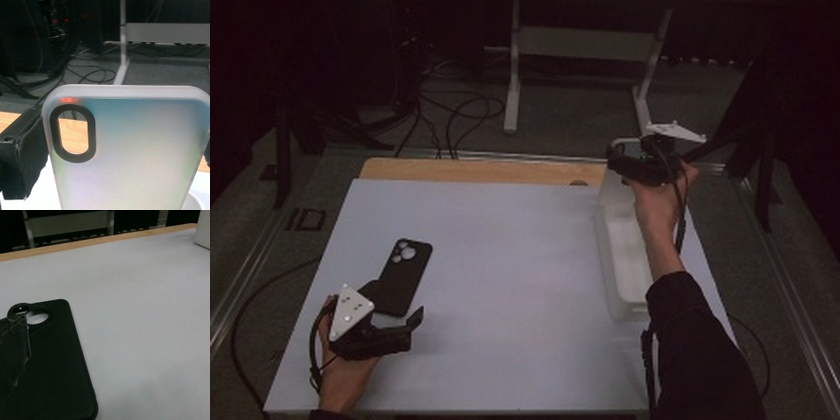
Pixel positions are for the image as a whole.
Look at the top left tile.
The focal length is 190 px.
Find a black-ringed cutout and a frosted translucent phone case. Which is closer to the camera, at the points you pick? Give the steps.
Black-ringed cutout: at (73, 135), depth: about 40.1 cm
Frosted translucent phone case: at (138, 144), depth: about 7.8 cm
Comparison: 7.8 < 40.1
Closer to the camera: frosted translucent phone case
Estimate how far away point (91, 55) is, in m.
1.921
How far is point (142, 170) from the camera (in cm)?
8.4
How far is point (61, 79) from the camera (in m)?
1.655
